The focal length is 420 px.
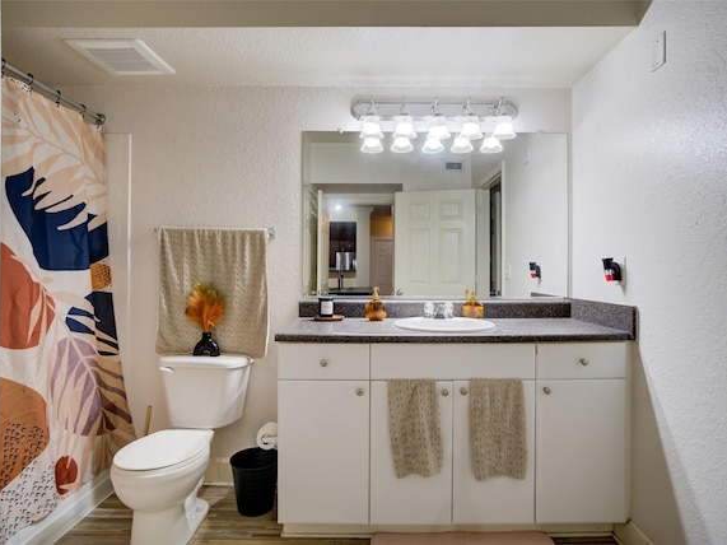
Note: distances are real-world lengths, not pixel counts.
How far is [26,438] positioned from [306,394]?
1093 millimetres

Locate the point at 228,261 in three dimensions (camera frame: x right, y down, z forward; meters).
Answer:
(-0.70, -0.06, 2.23)

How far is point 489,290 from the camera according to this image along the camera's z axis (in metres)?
2.28

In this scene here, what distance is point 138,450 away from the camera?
173 cm

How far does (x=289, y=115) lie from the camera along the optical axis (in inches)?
89.6

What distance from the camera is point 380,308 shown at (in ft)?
7.14

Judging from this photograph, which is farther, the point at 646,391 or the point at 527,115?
the point at 527,115

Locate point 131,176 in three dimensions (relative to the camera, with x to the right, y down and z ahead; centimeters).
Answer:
(-123, -51, 231)

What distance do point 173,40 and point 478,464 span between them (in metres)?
2.18

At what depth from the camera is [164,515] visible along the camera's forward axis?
172 cm

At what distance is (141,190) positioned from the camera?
2307 millimetres

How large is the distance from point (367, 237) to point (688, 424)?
1.57 metres

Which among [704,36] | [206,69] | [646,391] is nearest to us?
[704,36]

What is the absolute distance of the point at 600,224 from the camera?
1.94 metres

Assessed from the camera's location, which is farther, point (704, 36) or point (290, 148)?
point (290, 148)

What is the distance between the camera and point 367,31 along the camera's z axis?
5.66 ft

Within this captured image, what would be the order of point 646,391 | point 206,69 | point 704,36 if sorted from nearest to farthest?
point 704,36
point 646,391
point 206,69

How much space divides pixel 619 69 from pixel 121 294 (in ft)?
8.61

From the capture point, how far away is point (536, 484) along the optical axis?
1723 millimetres

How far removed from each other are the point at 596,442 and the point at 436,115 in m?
1.72

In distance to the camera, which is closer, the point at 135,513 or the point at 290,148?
the point at 135,513

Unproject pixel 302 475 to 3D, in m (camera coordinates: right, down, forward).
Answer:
(-0.25, 0.84, 1.75)

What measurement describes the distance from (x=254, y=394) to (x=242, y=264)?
0.70 m
